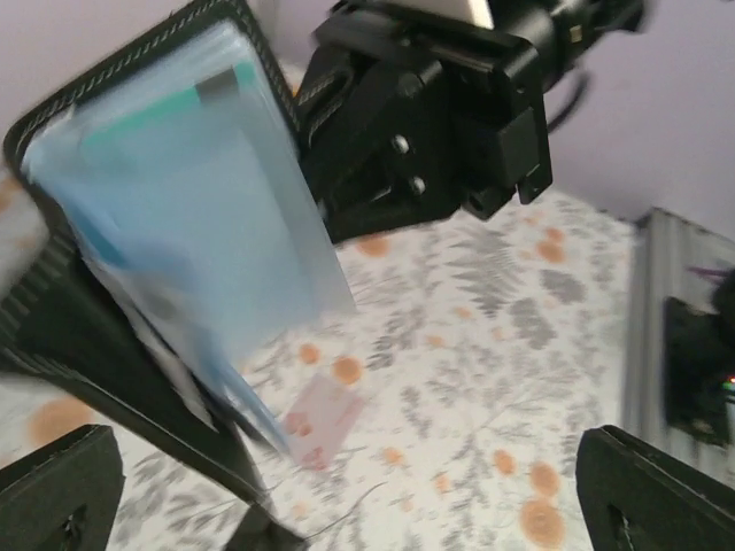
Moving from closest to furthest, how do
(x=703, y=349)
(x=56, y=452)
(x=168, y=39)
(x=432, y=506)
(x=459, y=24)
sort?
(x=56, y=452) → (x=168, y=39) → (x=459, y=24) → (x=432, y=506) → (x=703, y=349)

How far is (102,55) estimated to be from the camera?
22.69 inches

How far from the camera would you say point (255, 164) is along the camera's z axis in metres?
0.166

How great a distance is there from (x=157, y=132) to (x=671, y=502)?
148 mm

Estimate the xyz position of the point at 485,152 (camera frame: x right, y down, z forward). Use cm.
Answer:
(4.0, -4.3, 17.4)

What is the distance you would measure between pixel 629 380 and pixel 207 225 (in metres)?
0.543

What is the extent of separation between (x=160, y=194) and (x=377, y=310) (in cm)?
38.8

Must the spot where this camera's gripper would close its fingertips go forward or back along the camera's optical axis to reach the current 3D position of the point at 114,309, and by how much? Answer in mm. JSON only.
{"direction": "forward", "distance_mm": 58}

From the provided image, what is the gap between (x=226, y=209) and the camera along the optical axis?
0.170m

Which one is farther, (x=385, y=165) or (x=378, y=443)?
(x=378, y=443)

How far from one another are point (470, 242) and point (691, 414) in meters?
0.303

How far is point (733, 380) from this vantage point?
56.3 centimetres

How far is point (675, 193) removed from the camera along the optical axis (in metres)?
0.792

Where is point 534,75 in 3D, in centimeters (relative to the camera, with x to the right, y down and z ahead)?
(5.1, -6.1, 15.4)

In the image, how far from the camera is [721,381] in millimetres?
560

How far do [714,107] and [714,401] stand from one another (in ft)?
1.324

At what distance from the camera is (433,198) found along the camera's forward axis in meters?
0.194

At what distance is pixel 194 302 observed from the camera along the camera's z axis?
0.183m

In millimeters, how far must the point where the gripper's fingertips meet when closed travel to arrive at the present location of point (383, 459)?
354

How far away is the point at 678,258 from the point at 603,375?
29.6 centimetres

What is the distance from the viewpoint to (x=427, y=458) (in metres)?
0.439

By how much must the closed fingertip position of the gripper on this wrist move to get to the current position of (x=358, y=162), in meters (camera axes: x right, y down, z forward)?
(0.000, -0.073, 0.076)

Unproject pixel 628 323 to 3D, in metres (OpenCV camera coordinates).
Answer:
(0.320, 0.058, 0.625)

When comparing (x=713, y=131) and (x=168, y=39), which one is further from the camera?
(x=713, y=131)

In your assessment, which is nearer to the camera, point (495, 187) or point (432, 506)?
point (495, 187)

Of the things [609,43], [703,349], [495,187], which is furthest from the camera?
[609,43]

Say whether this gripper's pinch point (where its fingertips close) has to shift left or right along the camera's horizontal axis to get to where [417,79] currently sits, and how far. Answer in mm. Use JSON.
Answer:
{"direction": "right", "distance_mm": 19}
